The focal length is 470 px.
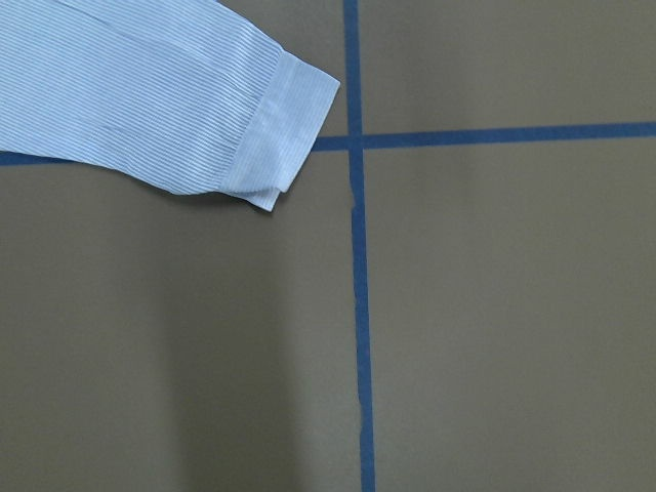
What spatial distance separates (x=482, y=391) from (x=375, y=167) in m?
0.174

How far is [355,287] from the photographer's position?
1.091ft

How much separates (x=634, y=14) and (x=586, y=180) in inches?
4.62

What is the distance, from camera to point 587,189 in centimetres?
32.7

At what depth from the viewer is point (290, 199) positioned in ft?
1.087

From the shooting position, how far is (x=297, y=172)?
0.331 m

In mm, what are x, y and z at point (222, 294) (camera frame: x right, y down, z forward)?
(-75, 35, 334)

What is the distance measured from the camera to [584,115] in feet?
1.065

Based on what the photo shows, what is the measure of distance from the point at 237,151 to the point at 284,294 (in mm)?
104

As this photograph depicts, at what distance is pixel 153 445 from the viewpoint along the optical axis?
34.0 cm

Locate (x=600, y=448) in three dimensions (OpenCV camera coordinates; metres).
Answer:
(0.192, 0.145, 0.334)

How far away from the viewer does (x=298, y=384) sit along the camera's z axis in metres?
0.336

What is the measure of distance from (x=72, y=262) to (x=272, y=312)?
14.6 cm

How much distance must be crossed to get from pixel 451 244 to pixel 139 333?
22.9cm

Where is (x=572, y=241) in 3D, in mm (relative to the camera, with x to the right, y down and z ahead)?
(168, -2, 328)

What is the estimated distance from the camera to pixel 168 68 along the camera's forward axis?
12.90 inches

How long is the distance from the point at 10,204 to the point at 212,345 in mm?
175

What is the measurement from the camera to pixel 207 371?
1.106ft
